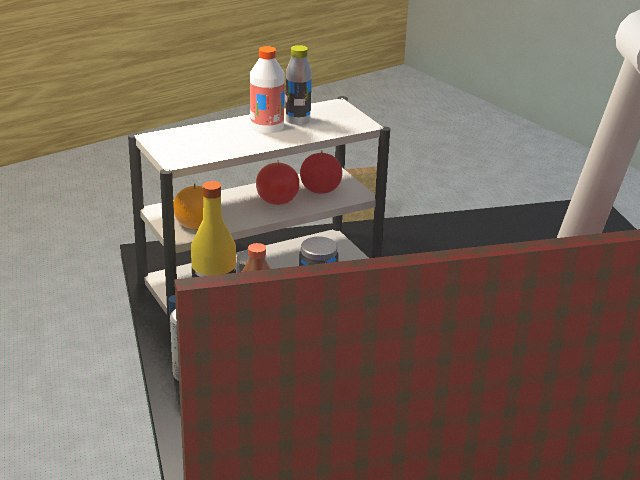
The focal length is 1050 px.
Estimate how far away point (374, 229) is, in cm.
203.1
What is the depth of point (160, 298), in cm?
194.9
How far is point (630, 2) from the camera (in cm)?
428.8
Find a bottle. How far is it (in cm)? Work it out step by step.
Pixel: (298, 87)
Opposite edges: (297, 124), (299, 45)
Apparent size = √((299 − 297)² + (124 − 45)²) = 79 px
True size ≈ 14.5 cm
Distance from the camera = focal length × true size ÷ apparent size = 1050 × 14.5 ÷ 79 = 192.7 cm
